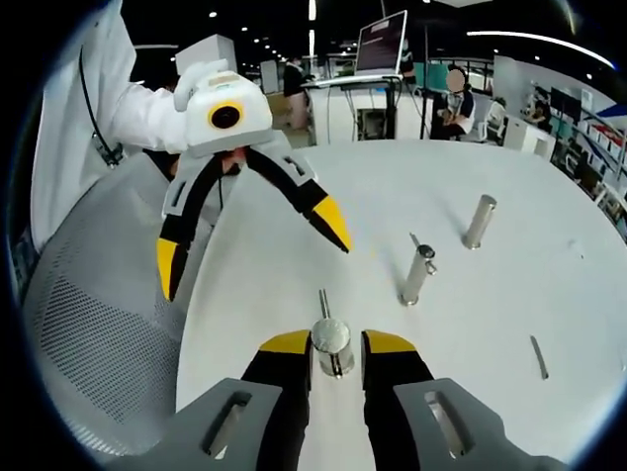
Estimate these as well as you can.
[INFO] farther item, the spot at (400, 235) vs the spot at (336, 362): the spot at (400, 235)
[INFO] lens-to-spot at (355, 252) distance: 22 cm
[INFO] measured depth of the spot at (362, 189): 31 cm
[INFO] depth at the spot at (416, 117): 163 cm
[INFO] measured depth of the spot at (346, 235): 17 cm
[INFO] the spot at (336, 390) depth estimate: 12 cm
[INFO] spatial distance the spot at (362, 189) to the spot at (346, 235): 16 cm
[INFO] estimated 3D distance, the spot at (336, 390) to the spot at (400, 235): 18 cm
